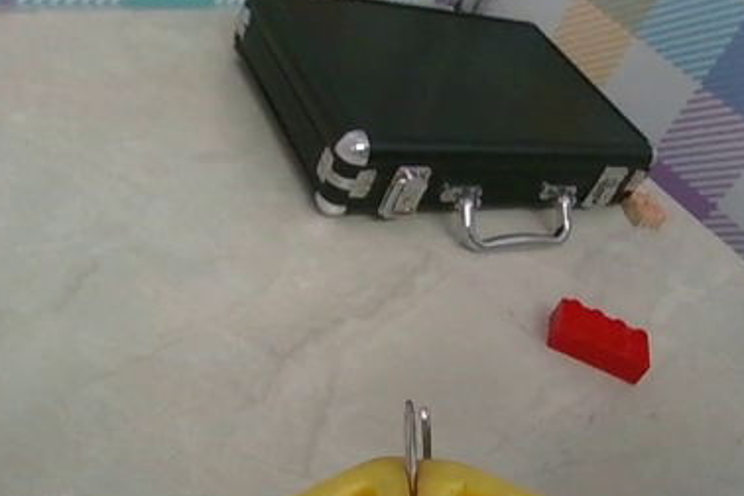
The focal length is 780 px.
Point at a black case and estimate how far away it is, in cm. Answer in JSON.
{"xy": [408, 107], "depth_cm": 52.8}
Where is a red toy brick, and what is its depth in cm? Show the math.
Pixel: (583, 333)
Edge pixels: (549, 318), (649, 361)
Apparent size = sqrt((649 - 549)^2 + (361 - 318)^2) = 109 px
Actual size: about 6.8 cm
Depth = focal length * actual size / apparent size = 780 * 6.8 / 109 = 48.7 cm
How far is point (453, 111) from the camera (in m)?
0.551
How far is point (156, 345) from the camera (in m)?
0.385
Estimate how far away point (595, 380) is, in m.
0.490
